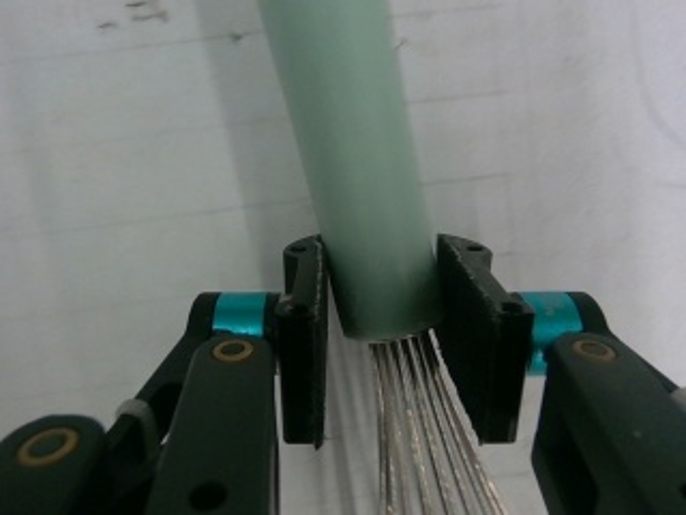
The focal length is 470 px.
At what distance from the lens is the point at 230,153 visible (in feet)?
0.345

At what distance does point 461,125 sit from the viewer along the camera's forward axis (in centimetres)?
10.8

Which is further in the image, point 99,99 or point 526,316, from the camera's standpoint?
point 99,99

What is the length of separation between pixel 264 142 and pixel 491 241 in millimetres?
58

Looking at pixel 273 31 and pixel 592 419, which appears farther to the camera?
pixel 273 31

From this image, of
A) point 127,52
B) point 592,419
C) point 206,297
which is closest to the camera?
point 592,419

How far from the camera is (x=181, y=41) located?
10.1 centimetres

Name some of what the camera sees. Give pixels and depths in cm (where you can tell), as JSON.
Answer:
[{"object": "mint-green handle", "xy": [352, 162], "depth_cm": 8.3}, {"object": "steel wires", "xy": [423, 428]}]

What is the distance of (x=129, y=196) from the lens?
105 millimetres

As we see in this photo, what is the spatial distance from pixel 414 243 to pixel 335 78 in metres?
0.032

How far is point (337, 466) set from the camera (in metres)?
0.118

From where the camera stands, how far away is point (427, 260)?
8.9cm

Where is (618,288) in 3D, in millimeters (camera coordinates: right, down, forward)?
(68, 8, 116)

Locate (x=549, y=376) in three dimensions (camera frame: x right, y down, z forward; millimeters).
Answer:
(30, 17, 67)

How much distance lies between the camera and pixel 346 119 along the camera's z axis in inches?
3.21

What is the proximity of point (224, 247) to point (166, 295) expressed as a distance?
0.058 ft

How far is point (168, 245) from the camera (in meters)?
0.107

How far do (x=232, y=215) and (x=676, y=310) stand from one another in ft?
0.368
